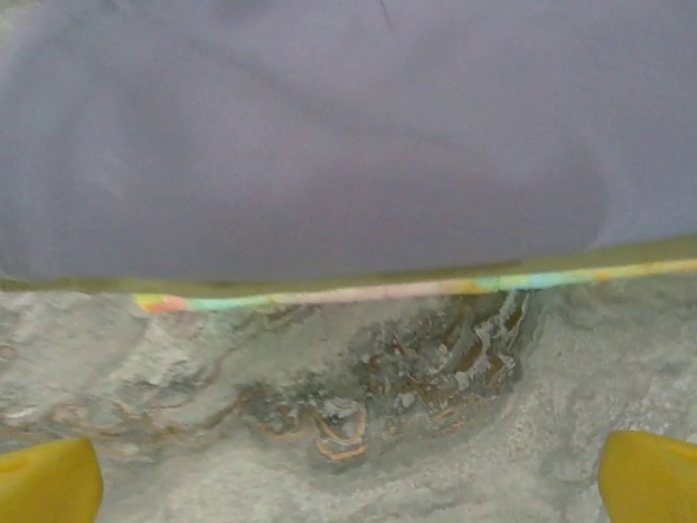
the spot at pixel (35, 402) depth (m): 0.188
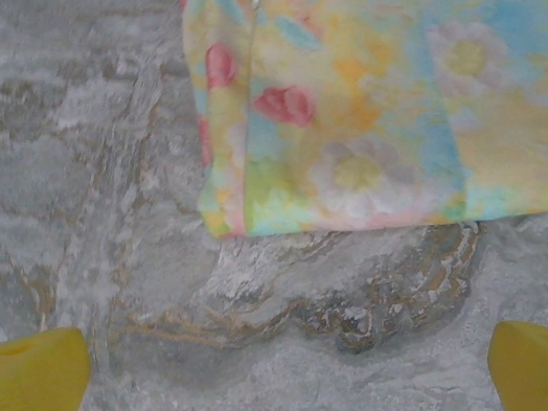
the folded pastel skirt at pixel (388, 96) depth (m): 0.217
